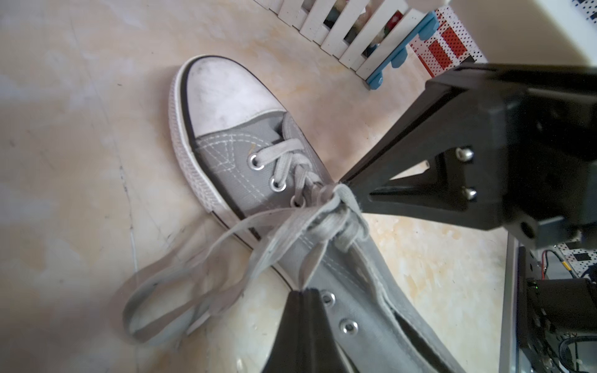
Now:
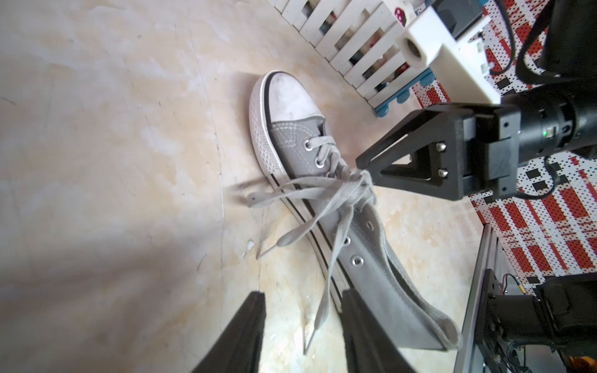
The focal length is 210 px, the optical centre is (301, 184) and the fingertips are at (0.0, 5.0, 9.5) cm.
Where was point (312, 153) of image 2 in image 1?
[265, 172]
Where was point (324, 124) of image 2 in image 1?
[284, 121]
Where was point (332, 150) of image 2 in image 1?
[297, 161]
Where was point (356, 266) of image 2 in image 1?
[348, 335]
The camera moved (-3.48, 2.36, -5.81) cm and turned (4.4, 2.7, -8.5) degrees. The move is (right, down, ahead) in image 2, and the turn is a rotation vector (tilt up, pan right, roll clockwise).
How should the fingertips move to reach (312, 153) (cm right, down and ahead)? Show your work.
Same point in image 1: (265, 172)
Lens distortion: small
Corrected for the turn = (265, 172) rotated by (-4.4, -2.7, 8.5) degrees = (256, 182)
Shift in x = 256 − 312 = -56 px
Pixels from centre = 256 − 301 = -45 px
Depth = (focal length × move right − pixels from centre × move ahead) / shift = (210 × (-3.48) − (-45) × (-5.81)) / (-56) = (-730.8 − 261.45) / (-56) = -992.25 / (-56) = 17.7 cm
Right of the camera = (x − centre x) × depth / focal length = (312 − 301) × 17.7 / 210 = 0.9 cm
Down from the camera = (y − centre y) × depth / focal length = (153 − 184) × 17.7 / 210 = -2.6 cm
Offset = (right, down, depth) − fingertips = (0.9, -2.6, 17.7) − (0.0, 5.0, 9.5) = (0.9, -7.6, 8.2) cm
Would the fingertips close on that exact spot? no
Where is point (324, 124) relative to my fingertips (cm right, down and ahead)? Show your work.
Same point in image 1: (284, 121)
Lens distortion: small
Corrected for the turn = (284, 121) rotated by (-4.4, -2.7, 8.5) degrees = (283, 135)
Shift in x = 283 − 324 = -41 px
Pixels from centre = 283 − 301 = -18 px
Depth = (focal length × move right − pixels from centre × move ahead) / shift = (210 × (-3.48) − (-18) × (-5.81)) / (-41) = (-730.8 − 104.58) / (-41) = -835.38 / (-41) = 20.4 cm
Right of the camera ≈ 2.2 cm
Down from the camera ≈ -5.5 cm
Offset = (right, down, depth) − fingertips = (2.2, -5.5, 20.4) − (0.0, 5.0, 9.5) = (2.2, -10.5, 10.9) cm
Would the fingertips close on that exact spot? no
